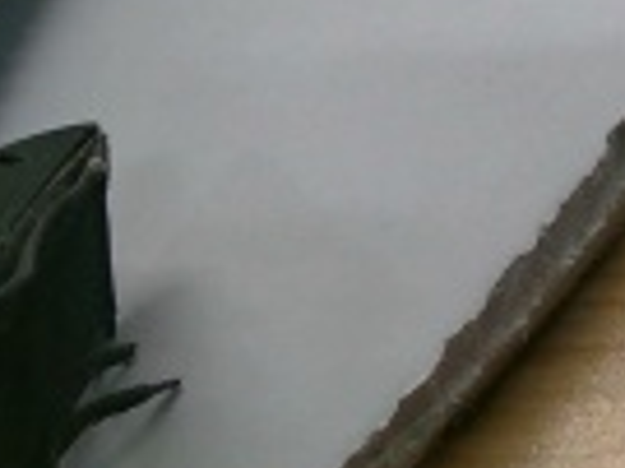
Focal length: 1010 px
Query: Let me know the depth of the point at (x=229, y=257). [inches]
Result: approximately 4.4 inches
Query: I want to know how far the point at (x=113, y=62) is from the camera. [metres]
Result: approximately 0.138 metres
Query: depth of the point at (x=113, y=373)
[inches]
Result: approximately 4.3 inches
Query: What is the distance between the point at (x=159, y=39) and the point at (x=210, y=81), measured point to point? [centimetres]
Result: approximately 1.3 centimetres
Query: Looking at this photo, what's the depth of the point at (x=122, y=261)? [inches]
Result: approximately 4.7 inches
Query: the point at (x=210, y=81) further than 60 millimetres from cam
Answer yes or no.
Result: yes
